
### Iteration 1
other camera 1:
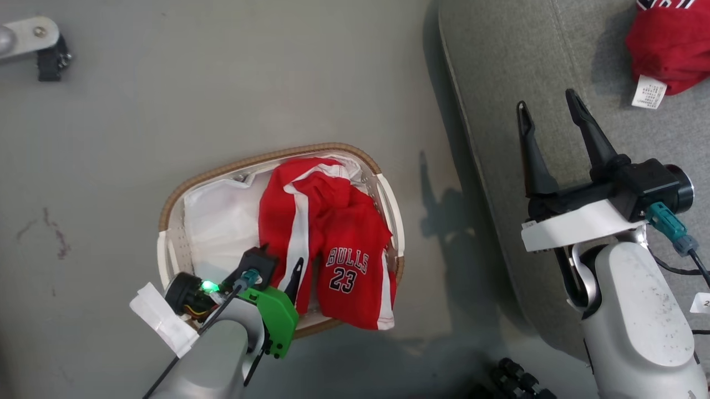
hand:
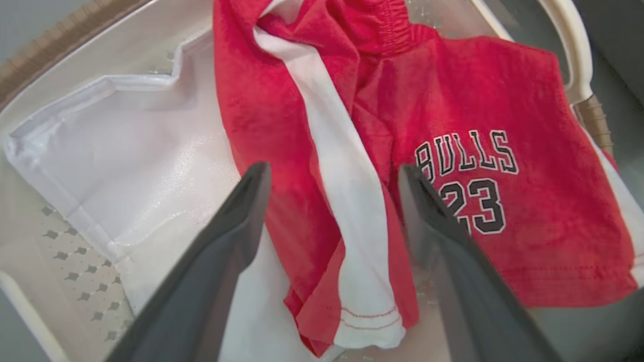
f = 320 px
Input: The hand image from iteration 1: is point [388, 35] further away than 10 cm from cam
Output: Yes
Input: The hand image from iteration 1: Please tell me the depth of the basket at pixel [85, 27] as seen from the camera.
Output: 13.7 cm

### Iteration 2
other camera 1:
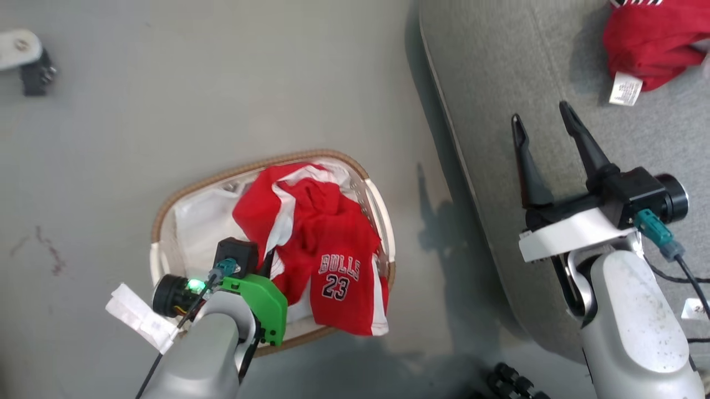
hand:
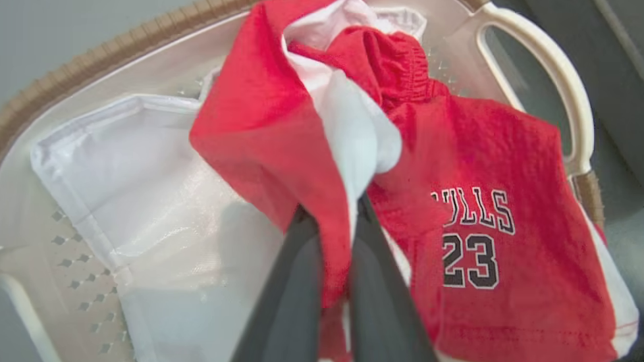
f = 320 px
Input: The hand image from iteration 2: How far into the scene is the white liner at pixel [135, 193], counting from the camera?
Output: 20.3 cm
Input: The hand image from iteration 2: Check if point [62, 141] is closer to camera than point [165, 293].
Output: Yes
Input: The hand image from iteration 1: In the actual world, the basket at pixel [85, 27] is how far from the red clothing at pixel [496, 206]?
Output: 22.6 cm
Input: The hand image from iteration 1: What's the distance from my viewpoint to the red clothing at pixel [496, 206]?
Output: 17.8 cm
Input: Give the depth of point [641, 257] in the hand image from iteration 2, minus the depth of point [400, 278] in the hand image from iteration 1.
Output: 20.9 cm
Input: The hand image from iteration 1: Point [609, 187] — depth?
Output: 14.5 cm
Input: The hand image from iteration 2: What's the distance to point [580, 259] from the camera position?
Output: 16.5 cm
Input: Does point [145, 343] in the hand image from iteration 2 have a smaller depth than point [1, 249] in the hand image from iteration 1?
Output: No
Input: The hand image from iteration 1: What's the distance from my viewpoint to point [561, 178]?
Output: 16.0 cm
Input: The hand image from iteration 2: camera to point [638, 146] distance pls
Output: 29.8 cm
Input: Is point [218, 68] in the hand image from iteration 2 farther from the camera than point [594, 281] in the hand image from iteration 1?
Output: Yes
